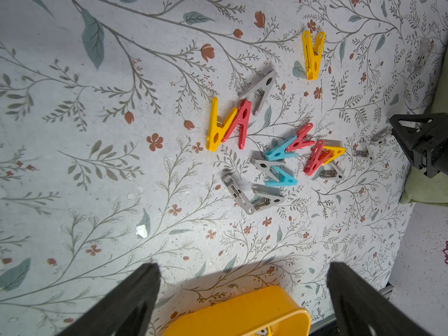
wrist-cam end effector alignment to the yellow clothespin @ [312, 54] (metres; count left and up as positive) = [-0.085, +0.101]
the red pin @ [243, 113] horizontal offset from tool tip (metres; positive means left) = +0.006
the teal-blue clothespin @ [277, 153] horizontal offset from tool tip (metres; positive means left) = -0.041
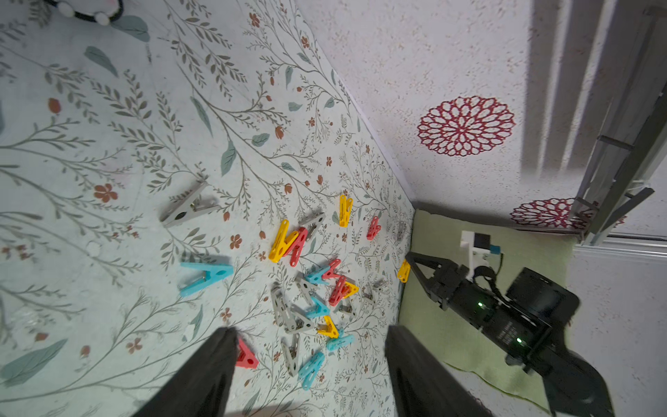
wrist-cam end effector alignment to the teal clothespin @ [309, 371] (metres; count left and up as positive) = [+0.012, -0.301]
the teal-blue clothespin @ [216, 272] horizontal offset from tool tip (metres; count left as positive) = +0.107
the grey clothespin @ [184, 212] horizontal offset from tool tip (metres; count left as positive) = +0.126
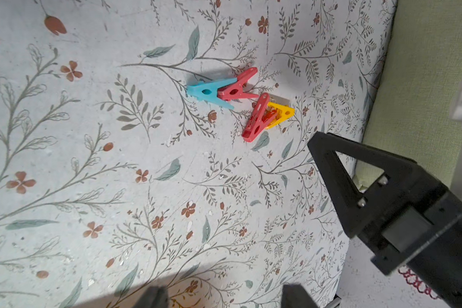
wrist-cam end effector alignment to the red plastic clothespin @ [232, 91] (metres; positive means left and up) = [-0.001, +0.018]
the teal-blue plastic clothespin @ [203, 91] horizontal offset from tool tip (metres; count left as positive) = +0.026
